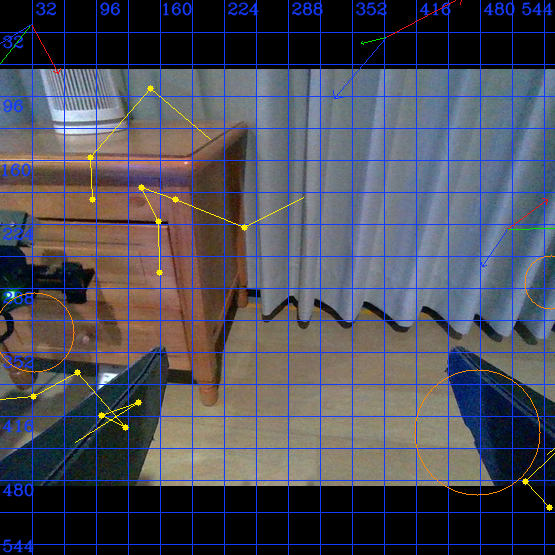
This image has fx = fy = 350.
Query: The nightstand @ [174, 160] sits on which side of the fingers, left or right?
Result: left
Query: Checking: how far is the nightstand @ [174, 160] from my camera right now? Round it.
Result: 43cm
